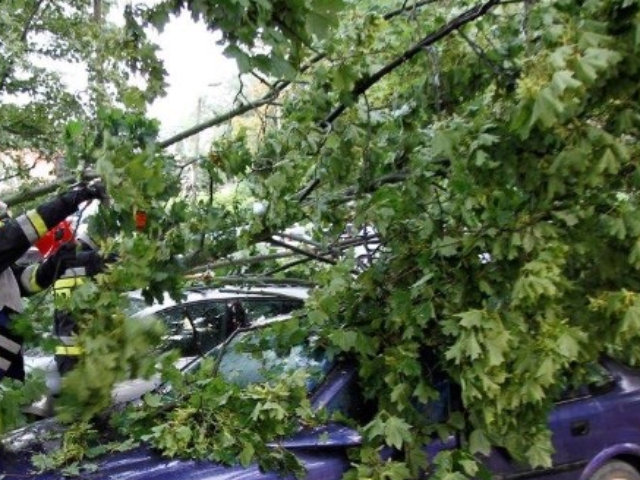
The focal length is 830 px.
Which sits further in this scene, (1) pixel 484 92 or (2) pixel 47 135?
(2) pixel 47 135

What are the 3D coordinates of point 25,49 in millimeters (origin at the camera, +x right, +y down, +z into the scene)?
(-3306, -2147, 9272)

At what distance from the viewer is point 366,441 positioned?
3.98 m

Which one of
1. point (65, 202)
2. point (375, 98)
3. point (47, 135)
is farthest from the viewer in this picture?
point (47, 135)

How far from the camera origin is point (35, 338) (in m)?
3.74

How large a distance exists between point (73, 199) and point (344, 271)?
4.63ft

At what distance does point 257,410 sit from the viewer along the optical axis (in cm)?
385

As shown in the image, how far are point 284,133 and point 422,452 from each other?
6.49ft

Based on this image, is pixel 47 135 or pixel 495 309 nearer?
pixel 495 309

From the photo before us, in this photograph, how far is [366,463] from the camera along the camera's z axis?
3.92m

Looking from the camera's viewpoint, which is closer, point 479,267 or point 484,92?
point 479,267

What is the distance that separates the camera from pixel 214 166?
4.63m

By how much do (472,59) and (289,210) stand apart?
1.27 meters

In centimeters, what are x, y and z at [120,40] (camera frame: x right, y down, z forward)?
(-117, -117, 489)

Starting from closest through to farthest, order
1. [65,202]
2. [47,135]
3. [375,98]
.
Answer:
[65,202] → [375,98] → [47,135]

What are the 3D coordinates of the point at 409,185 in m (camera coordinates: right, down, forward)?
(0.43, -0.26, 4.20)

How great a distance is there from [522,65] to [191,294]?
2635 millimetres

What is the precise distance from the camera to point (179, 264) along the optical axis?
12.9 ft

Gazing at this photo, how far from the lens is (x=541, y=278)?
358 centimetres

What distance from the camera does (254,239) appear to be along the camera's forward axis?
4764 millimetres

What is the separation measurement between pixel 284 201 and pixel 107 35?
86.4 inches

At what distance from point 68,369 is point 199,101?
11828 millimetres

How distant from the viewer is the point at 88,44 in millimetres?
10053
